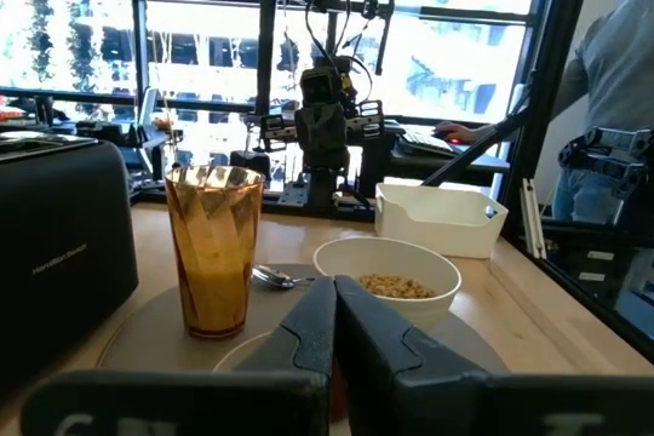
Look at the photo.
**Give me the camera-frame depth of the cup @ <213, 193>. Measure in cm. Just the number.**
32.8

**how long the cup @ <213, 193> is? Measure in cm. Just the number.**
16.9

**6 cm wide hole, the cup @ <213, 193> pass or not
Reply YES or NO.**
NO

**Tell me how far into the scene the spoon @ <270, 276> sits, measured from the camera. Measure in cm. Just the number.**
50.6

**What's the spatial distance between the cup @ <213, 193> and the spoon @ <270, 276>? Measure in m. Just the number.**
0.205

